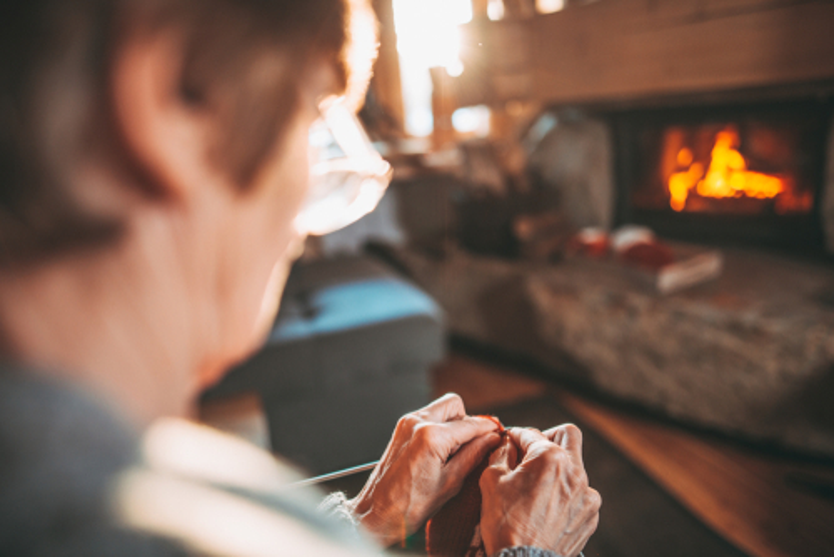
**Question:** Does the gray ottoman measure less than 20 cm from side to side? True or false?
**Answer:** False

**Question:** Which has the larger distance to the camera, the gray ottoman or the knitting needle?
**Answer:** It would be the gray ottoman.

